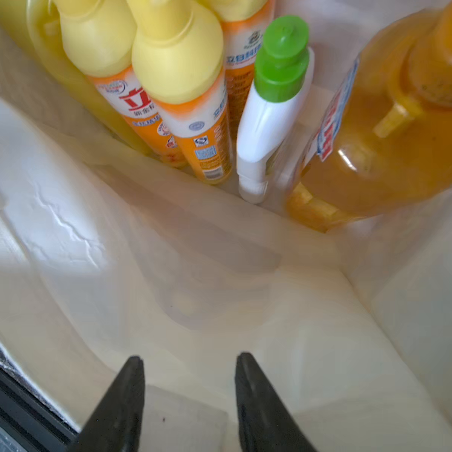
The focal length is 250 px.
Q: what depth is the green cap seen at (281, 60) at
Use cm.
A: 13.2 cm
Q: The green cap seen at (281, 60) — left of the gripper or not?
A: No
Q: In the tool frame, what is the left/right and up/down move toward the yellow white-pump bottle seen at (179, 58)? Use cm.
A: 0.6 cm to the left, 10.1 cm up
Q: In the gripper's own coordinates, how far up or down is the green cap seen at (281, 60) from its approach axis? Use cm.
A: 10.0 cm up
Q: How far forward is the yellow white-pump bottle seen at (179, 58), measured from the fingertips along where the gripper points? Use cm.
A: 8.9 cm
